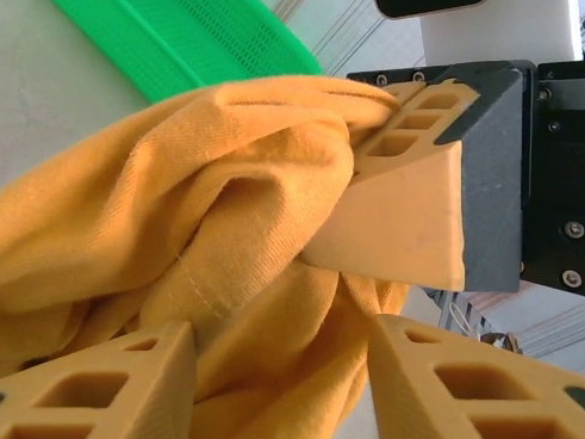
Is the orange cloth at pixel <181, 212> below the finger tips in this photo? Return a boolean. False
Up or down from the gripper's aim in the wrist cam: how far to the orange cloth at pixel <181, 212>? Up: 2.3 centimeters
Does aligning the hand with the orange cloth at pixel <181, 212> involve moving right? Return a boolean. False
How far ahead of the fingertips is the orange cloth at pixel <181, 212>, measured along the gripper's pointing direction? 1.1 centimeters
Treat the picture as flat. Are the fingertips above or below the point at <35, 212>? Below
